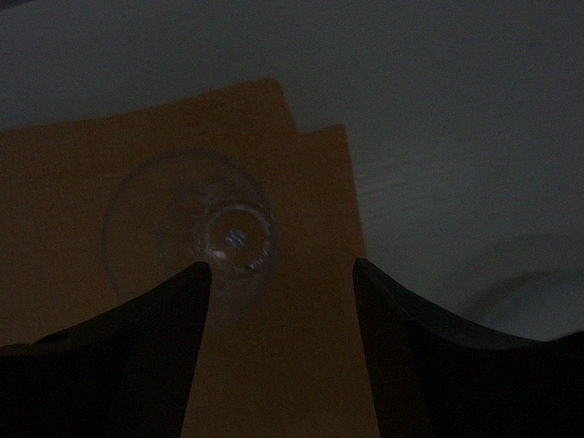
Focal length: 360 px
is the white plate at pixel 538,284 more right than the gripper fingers Yes.
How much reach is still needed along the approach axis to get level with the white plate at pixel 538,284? 37 mm.
